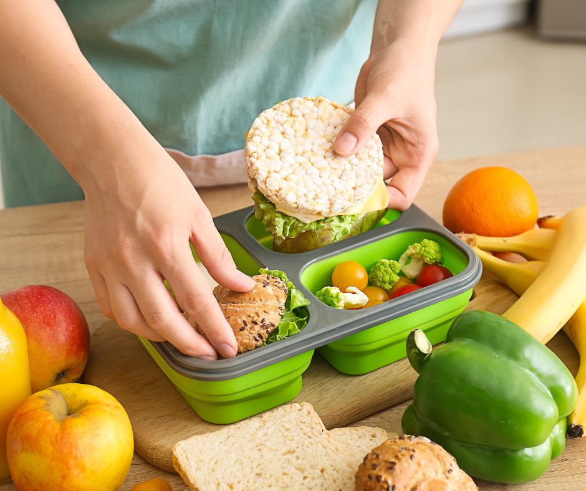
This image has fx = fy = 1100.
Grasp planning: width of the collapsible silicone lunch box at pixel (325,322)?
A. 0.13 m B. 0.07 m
A
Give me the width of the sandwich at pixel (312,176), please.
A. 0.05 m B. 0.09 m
B
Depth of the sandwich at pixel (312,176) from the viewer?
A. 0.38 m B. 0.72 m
B
